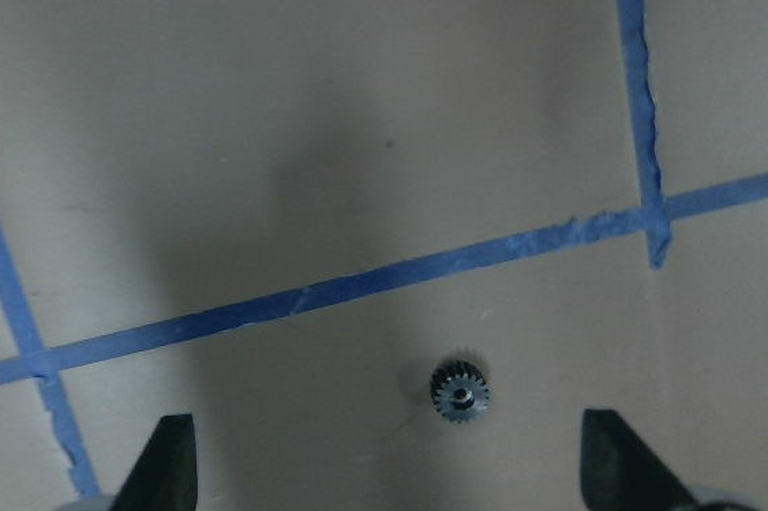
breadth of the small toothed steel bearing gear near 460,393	2 centimeters.
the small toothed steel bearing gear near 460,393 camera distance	25 centimeters.
